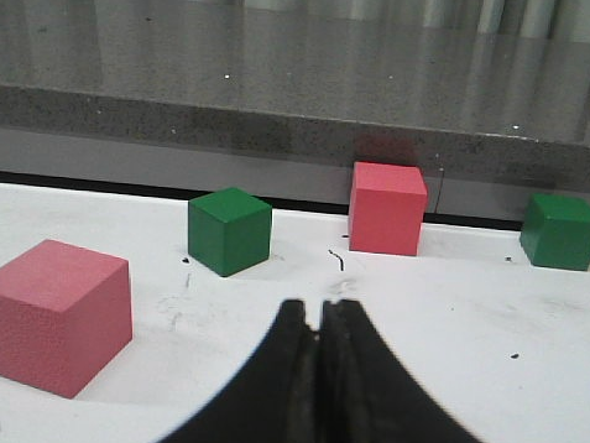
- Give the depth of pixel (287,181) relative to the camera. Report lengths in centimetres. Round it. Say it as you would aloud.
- fifty-eight centimetres
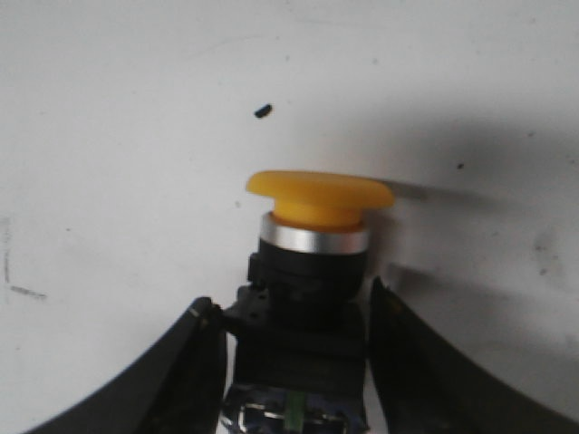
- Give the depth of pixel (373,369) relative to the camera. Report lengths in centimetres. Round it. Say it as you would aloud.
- twelve centimetres
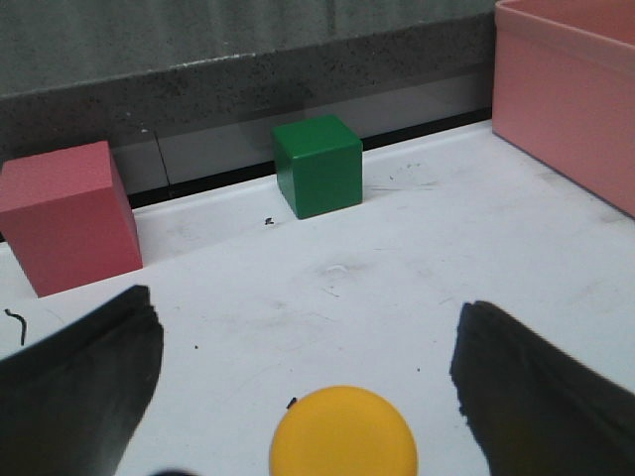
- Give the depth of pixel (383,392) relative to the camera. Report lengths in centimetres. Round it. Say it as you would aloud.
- twenty-two centimetres
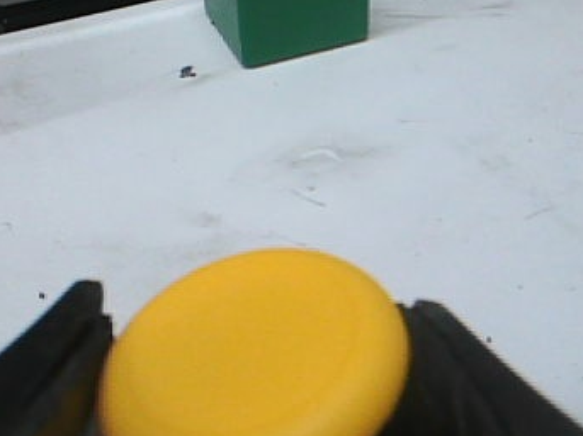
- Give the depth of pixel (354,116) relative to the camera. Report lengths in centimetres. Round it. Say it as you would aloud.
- twenty-seven centimetres
